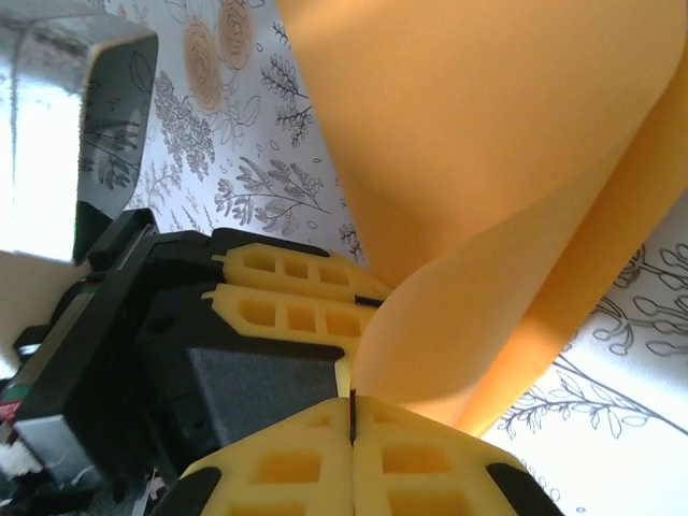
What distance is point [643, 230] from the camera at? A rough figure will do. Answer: 79 mm
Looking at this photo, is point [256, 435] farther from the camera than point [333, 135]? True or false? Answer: false
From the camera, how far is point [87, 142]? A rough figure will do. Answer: 80 mm
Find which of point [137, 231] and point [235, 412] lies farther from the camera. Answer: point [137, 231]
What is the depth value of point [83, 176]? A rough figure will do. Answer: 83 mm
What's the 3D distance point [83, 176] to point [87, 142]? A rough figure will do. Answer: 7 mm
